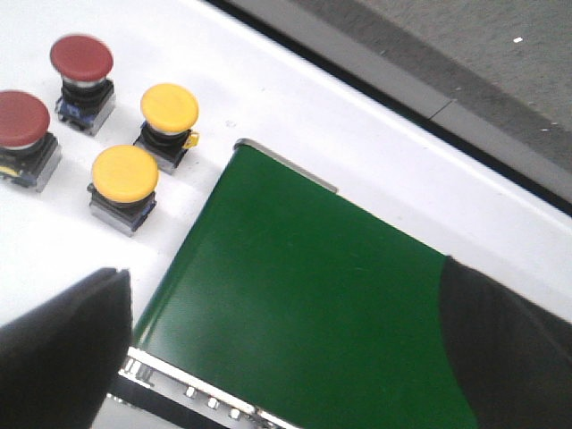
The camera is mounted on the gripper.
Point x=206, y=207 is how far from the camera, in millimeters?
~288 mm
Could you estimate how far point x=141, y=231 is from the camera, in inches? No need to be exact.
~13 in
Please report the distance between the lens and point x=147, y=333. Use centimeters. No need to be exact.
~24 cm
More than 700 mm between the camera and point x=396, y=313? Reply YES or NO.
NO
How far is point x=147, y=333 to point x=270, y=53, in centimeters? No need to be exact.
~30 cm
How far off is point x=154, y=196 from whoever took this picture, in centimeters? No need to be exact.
~31 cm
